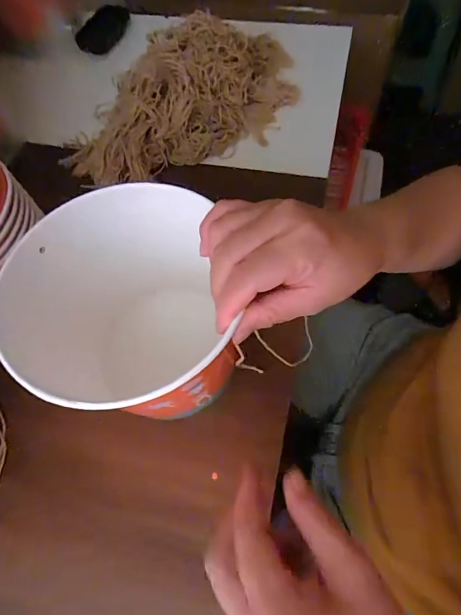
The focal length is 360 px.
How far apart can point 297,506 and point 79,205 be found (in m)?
0.25

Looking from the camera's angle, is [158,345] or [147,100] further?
[147,100]

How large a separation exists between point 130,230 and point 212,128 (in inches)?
9.65

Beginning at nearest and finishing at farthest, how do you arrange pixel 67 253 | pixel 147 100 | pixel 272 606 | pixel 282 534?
1. pixel 272 606
2. pixel 282 534
3. pixel 67 253
4. pixel 147 100

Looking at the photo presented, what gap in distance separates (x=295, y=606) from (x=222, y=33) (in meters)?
0.59

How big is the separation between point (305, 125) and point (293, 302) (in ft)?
1.27

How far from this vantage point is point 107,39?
26.02 inches

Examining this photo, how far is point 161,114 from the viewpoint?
1.503 feet

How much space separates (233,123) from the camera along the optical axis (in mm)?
472

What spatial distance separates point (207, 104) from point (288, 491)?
0.44 meters

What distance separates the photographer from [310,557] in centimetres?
18.1

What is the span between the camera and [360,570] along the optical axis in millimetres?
172

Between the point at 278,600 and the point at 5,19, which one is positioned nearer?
the point at 278,600

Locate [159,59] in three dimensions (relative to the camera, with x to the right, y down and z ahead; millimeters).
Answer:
(-87, -306, 448)

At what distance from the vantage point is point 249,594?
173mm

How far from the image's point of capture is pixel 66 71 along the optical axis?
1.939 feet

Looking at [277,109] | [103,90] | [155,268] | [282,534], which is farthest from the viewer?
[103,90]

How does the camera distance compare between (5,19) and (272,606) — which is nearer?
(272,606)

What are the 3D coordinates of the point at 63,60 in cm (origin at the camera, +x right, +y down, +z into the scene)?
(-26.0, -38.8, 58.0)

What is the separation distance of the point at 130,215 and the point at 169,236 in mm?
36

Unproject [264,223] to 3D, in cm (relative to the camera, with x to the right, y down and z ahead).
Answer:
(2.0, -4.9, 20.7)

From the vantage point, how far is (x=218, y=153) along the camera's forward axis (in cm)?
46.8

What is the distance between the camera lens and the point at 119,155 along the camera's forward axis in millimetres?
437
